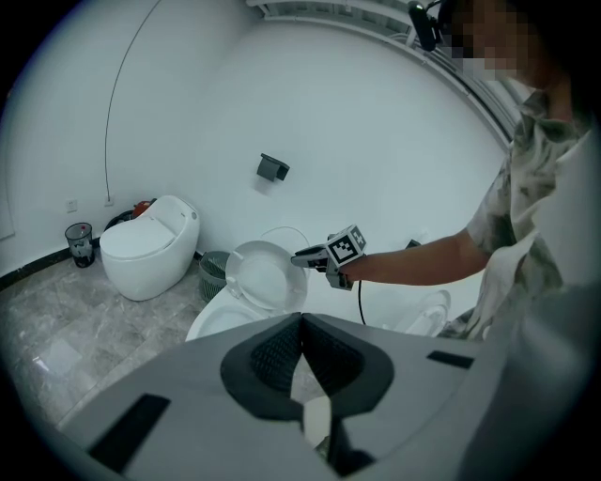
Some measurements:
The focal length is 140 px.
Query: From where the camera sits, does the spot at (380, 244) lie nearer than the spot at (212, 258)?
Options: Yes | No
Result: Yes
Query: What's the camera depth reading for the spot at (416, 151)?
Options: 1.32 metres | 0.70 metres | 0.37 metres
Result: 0.70 metres
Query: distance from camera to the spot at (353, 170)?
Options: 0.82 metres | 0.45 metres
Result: 0.82 metres
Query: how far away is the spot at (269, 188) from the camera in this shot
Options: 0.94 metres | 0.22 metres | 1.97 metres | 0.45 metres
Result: 0.94 metres
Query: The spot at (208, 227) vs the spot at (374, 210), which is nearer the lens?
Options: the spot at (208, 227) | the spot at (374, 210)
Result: the spot at (374, 210)
